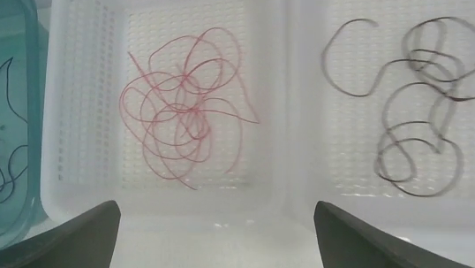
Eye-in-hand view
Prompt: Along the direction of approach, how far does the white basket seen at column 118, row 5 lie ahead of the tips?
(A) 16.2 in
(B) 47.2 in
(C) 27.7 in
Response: (A)

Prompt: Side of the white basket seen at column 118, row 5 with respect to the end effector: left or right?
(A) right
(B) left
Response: (B)

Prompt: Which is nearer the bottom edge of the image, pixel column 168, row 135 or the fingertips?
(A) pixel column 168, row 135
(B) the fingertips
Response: (B)

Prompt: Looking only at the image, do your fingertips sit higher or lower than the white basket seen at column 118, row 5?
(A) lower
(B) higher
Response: (A)

